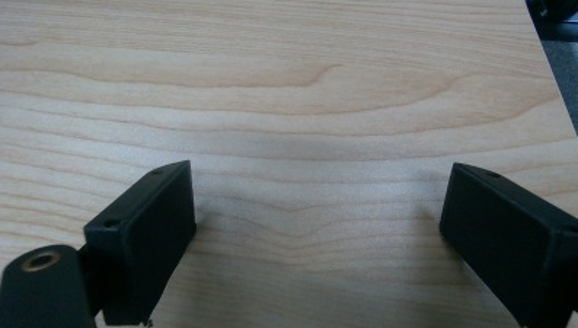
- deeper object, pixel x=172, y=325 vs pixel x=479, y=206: pixel x=172, y=325
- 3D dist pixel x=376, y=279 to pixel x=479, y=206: 4 centimetres
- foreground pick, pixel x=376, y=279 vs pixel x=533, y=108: pixel x=376, y=279
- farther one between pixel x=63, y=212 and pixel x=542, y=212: pixel x=63, y=212
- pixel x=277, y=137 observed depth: 13 centimetres
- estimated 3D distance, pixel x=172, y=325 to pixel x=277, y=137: 8 centimetres
